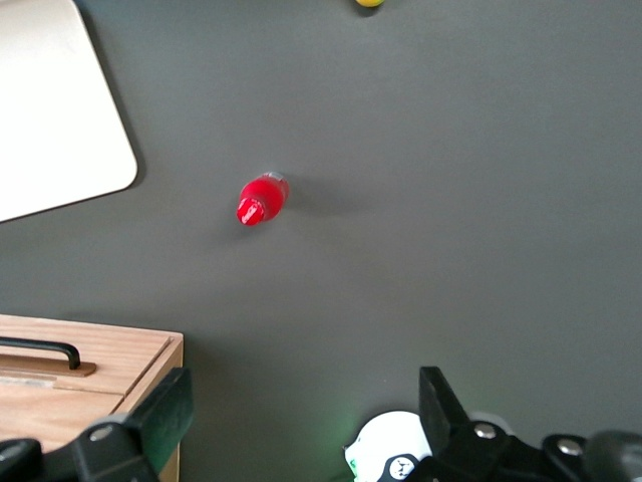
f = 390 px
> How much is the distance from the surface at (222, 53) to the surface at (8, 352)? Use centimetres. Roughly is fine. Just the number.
49
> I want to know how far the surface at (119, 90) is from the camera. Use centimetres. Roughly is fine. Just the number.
53
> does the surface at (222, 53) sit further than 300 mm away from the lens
Yep.
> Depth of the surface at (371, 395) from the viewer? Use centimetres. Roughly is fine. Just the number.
66
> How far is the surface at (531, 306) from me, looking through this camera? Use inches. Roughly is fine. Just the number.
24
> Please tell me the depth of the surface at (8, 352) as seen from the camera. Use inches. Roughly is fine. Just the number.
20
